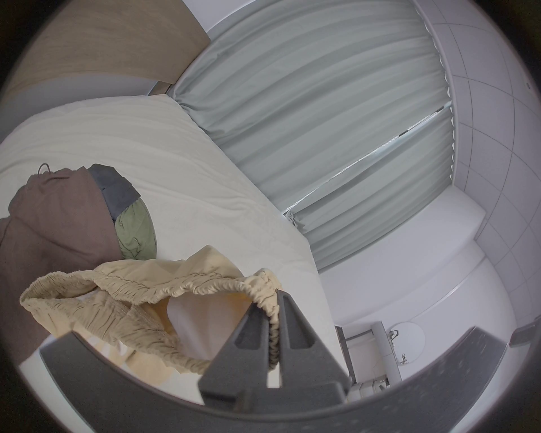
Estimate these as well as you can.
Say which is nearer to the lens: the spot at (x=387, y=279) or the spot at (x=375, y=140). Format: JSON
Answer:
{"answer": "spot at (x=375, y=140)"}
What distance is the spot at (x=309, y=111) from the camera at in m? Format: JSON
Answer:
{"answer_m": 0.910}
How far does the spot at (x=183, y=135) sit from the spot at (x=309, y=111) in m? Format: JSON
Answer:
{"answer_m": 0.863}
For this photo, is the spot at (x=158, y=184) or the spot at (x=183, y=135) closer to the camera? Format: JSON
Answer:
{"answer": "spot at (x=158, y=184)"}
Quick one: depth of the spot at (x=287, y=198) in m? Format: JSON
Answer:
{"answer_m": 1.391}
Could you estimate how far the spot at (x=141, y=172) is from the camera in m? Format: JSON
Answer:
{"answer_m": 0.349}
